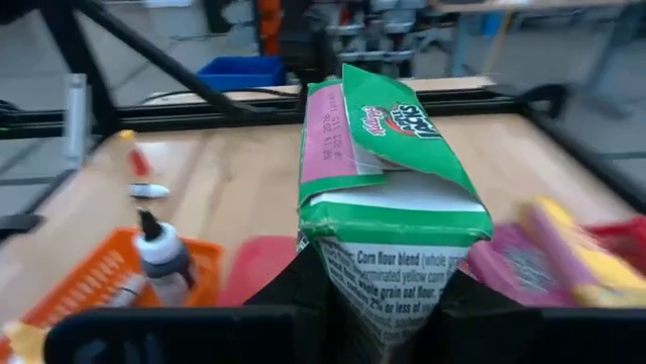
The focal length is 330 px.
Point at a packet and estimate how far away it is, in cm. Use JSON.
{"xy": [394, 215], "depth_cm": 6.5}
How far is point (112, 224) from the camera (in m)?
0.389
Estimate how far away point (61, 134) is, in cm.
58.5
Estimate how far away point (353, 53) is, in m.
2.083
